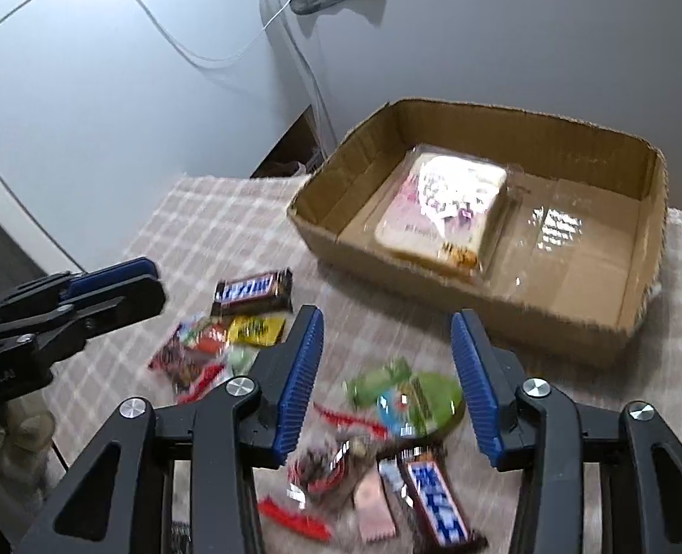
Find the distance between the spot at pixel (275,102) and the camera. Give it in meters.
0.72 m
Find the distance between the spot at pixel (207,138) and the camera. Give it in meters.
0.60 m
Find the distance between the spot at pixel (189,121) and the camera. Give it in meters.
0.56 m
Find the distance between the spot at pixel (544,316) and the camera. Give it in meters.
0.16 m
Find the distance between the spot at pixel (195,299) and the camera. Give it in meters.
0.36 m
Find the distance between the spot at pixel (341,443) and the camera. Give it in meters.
0.20 m
